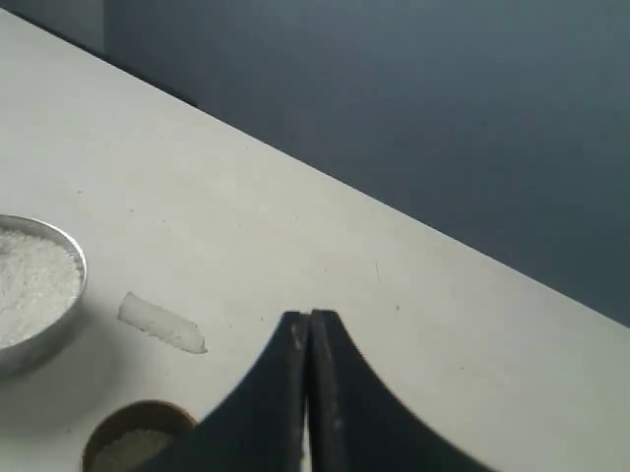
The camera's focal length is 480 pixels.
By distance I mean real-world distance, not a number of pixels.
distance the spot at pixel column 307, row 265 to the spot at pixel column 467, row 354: 192 mm
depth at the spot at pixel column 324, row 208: 636 mm
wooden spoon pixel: Not in view
